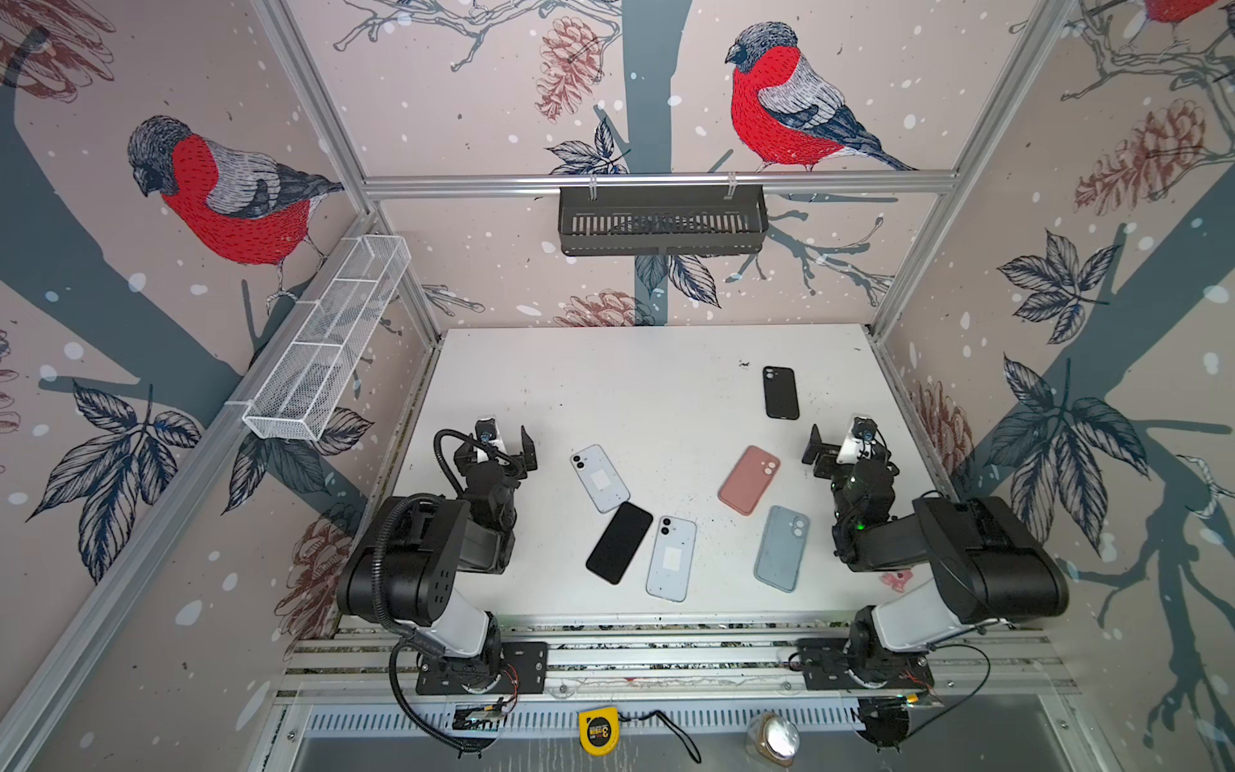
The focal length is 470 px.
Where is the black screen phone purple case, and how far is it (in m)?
(614, 551), 0.878 m
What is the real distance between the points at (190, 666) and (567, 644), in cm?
49.9
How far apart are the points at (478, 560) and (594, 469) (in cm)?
36.7
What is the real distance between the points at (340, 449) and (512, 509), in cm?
40.3
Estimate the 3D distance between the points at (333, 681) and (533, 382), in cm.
64.4
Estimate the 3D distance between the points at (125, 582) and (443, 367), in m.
0.738
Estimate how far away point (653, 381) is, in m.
1.126
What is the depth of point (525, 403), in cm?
109.7
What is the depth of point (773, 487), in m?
0.965
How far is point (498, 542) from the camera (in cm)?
68.9
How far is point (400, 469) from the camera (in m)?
0.993
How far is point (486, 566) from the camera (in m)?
0.662
